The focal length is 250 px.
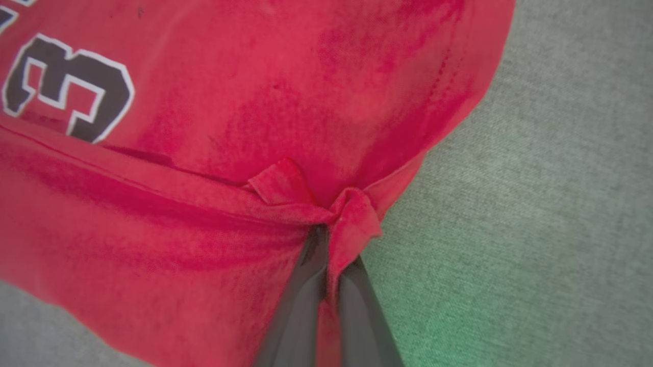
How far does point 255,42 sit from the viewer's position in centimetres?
10.0

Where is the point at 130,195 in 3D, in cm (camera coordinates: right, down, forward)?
(-7.9, 0.5, 9.9)

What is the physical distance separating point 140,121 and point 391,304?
12.4cm

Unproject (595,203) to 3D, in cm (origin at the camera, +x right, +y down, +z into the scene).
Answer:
(10.1, 0.8, 9.0)

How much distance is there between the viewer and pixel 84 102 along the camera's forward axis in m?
0.106

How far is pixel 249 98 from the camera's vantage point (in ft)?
0.324

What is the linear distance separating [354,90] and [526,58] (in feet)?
0.236

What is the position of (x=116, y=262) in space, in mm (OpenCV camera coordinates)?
(-85, 32, 99)

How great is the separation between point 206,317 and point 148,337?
2.7cm

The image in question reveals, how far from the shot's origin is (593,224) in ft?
0.294

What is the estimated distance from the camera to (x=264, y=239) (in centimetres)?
9.3

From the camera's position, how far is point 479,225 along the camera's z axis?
3.63 inches

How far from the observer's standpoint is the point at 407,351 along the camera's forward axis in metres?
0.092

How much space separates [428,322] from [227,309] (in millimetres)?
75

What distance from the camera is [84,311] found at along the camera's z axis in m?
0.100

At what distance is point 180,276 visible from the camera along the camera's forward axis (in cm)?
9.6

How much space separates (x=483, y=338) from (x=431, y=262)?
0.109ft

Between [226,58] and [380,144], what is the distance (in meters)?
0.071
